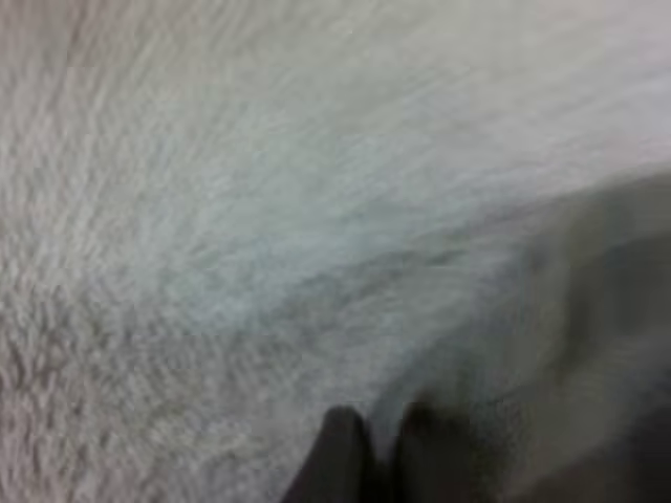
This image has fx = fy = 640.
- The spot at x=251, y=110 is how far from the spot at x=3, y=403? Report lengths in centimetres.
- Around 6.7 cm
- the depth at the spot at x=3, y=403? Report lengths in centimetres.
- Around 10.3 cm
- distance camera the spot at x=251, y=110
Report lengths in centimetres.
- Around 12.4 cm
